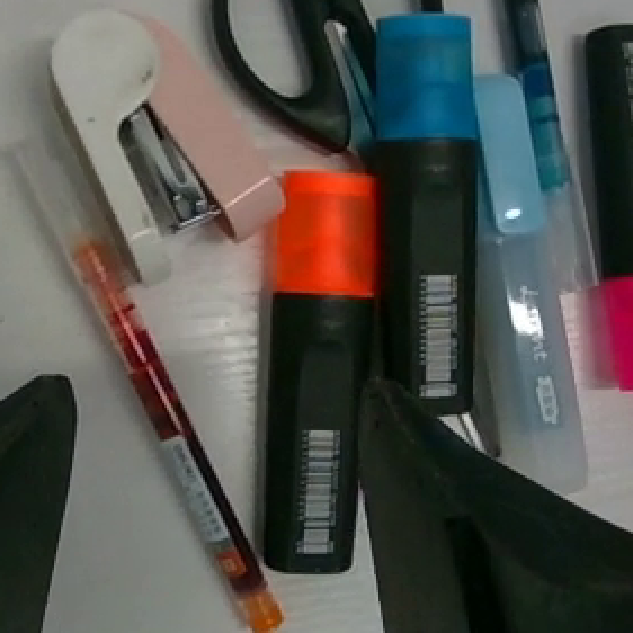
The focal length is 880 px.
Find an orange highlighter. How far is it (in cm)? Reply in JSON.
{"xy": [323, 275], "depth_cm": 22.6}
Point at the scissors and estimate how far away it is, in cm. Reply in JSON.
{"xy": [327, 116], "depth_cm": 23.7}
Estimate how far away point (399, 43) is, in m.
0.225
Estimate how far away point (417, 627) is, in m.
0.100
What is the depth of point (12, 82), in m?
0.228
